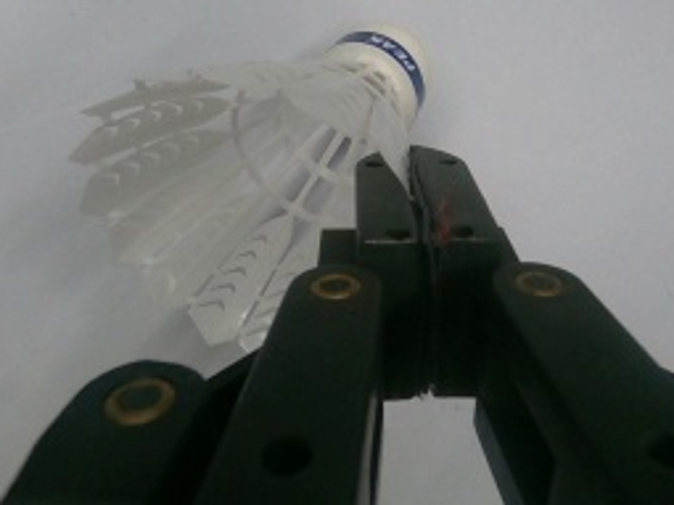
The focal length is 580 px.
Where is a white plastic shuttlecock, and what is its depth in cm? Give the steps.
Position in the image: (225, 146)
Endpoints: (137, 263), (362, 32)
Size in the image = √((362 − 137)² + (263 − 32)²) = 322 px
Real size ≈ 8.1 cm
Distance from the camera = focal length × real size ÷ size in the image = 580 × 8.1 ÷ 322 = 14.6 cm
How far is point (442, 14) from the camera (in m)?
0.171
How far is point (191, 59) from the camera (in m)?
0.153
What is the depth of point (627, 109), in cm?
18.2
